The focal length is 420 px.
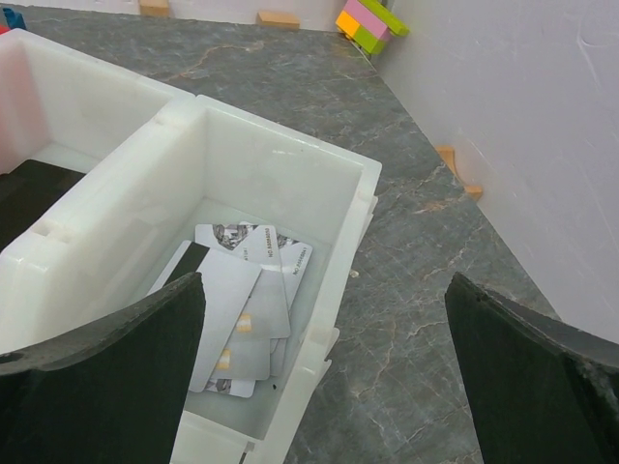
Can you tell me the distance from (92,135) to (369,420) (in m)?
0.255

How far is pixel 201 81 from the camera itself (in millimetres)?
410

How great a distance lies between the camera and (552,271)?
0.359 metres

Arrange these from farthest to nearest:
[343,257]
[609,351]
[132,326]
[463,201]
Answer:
[463,201]
[343,257]
[132,326]
[609,351]

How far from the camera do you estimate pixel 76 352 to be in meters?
0.081

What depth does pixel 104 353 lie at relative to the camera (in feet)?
0.278

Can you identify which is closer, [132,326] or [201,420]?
[132,326]

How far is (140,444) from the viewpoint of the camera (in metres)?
0.100

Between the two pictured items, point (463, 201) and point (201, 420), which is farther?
point (463, 201)

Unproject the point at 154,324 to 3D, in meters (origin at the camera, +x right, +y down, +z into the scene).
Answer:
(-0.039, 0.023, 0.107)

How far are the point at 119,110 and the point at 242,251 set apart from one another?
11.9cm

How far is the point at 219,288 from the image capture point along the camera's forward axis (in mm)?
251

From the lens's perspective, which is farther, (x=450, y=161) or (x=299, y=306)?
(x=450, y=161)

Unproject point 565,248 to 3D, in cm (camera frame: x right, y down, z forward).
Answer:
(21.9, 1.4, 34.6)

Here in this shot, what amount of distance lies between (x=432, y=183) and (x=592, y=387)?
13.08 inches

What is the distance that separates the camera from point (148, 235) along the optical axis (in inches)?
9.16

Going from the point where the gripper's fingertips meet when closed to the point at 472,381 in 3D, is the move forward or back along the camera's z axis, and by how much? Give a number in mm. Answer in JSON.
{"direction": "back", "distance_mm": 29}

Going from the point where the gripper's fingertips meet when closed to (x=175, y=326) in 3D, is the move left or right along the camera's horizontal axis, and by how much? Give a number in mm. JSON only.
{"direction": "left", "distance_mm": 44}

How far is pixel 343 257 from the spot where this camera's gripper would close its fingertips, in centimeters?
4.7

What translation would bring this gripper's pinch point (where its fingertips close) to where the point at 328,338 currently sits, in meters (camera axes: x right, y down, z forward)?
(0.002, 0.025, 0.017)

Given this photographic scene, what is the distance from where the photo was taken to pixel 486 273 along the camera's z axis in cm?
32.2

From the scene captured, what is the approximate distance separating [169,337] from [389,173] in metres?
0.296

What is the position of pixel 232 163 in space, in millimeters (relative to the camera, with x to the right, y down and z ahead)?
(-49, -44, 271)

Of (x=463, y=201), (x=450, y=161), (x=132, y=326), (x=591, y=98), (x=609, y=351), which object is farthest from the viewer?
(x=450, y=161)

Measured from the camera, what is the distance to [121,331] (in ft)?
0.307

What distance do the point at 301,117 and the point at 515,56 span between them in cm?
20.6

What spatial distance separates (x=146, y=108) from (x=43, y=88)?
7.2 cm
